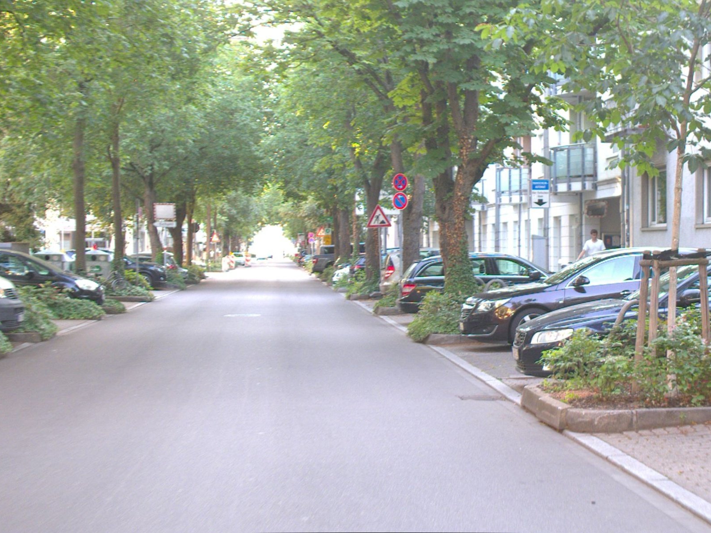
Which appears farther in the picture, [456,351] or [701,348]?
[456,351]

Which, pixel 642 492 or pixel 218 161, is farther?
pixel 218 161

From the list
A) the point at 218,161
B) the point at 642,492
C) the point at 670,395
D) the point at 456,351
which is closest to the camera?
the point at 642,492

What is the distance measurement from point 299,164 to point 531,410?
56796 millimetres

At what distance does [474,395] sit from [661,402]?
391 cm

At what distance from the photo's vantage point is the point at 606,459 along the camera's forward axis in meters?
11.7

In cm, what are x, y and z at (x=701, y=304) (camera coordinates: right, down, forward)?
(363, 40, 1594)

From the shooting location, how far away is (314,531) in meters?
8.53

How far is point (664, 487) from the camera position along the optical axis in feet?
33.1

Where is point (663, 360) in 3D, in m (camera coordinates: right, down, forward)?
(3.07, 0.93, 15.10)

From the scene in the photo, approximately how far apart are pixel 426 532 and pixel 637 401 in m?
5.46

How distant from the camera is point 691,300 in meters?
16.1

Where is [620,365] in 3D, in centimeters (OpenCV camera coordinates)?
(230, 85, 1319)

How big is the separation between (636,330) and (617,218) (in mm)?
30452

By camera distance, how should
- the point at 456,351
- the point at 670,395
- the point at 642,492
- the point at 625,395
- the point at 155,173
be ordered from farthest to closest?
1. the point at 155,173
2. the point at 456,351
3. the point at 625,395
4. the point at 670,395
5. the point at 642,492

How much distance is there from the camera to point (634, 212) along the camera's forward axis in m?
39.6

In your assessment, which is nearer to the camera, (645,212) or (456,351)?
(456,351)

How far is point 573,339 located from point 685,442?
3.82 m

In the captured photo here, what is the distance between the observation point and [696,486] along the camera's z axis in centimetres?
1019

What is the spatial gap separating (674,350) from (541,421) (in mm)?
1752

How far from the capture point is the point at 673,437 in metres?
12.4

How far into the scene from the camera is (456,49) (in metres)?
23.4

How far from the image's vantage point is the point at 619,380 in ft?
43.0
